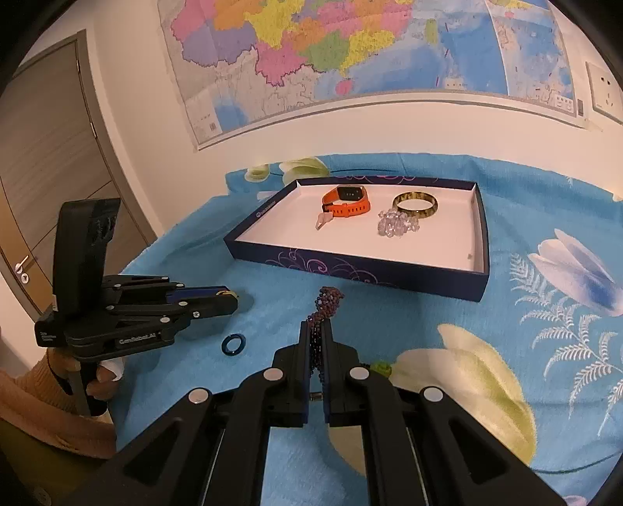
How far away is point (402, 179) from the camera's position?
308mm

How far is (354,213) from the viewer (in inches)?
12.05

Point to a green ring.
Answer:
[381,367]

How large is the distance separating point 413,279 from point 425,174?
243 mm

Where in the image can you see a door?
[50,163]

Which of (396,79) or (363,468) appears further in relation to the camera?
(396,79)

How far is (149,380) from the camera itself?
0.594 feet

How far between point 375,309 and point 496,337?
0.339ft

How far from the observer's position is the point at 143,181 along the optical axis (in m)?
0.976

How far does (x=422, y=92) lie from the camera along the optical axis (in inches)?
10.57

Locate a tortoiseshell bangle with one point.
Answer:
(415,204)

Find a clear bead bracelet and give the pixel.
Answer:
(396, 224)

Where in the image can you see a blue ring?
(234,345)

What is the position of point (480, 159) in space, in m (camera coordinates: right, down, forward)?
(0.266, -0.173, 0.280)

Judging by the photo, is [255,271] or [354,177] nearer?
[255,271]

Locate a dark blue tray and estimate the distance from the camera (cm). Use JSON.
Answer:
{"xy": [349, 273], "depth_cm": 21.8}

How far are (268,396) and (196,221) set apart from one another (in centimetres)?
49.5

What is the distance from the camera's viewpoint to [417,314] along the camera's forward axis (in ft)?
0.570

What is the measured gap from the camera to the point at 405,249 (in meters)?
0.234

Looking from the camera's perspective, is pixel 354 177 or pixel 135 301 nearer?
pixel 135 301

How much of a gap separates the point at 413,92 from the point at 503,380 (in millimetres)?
392

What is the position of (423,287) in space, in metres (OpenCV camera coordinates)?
(0.091, 0.015, 0.182)

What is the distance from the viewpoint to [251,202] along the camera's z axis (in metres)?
0.455
